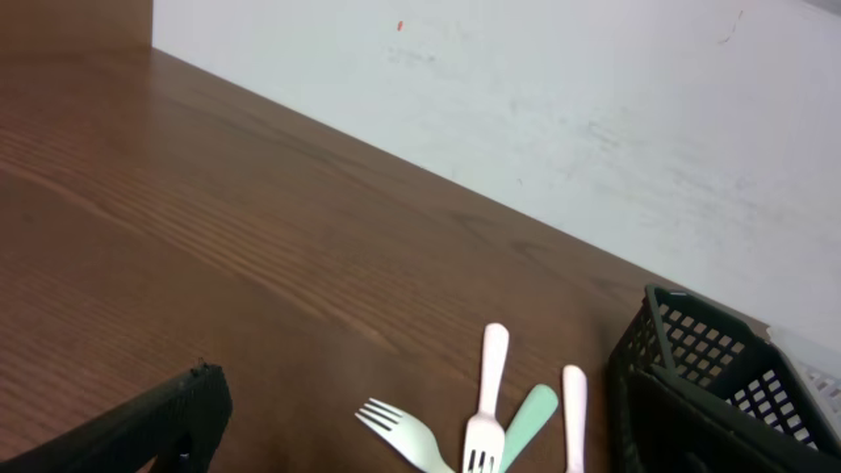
The axial distance from the jaws to the black basket at [685, 337] is 0.23 m.
With respect to the gripper tips, the lateral displacement of the black basket at [685, 337] is 0.23 m to the right.
The end effector reaches the white fork at [486, 434] with its fingertips after moving 0.04 m to the right, 0.18 m down and 0.14 m forward.
